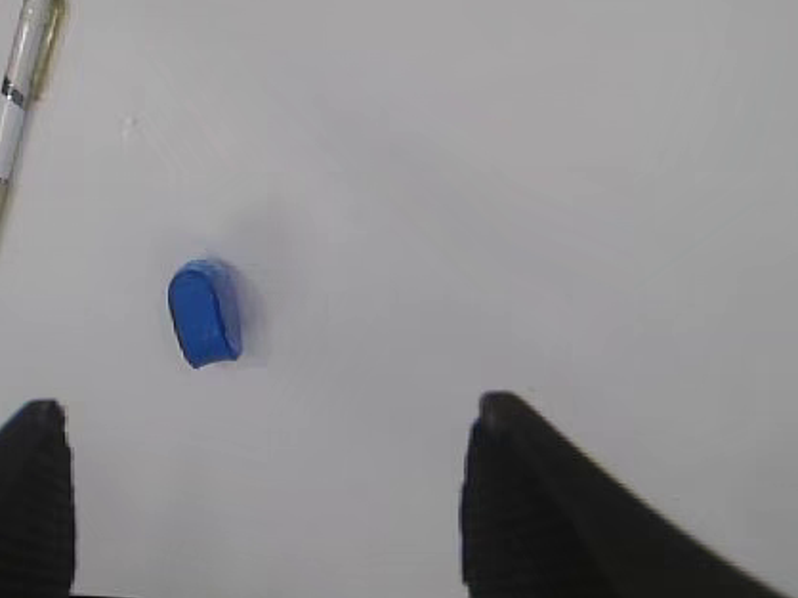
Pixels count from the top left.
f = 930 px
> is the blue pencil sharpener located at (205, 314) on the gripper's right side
No.
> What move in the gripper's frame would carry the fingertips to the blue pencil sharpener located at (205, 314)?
Left by 1.7 cm, then down by 9.6 cm, then forward by 19.7 cm.
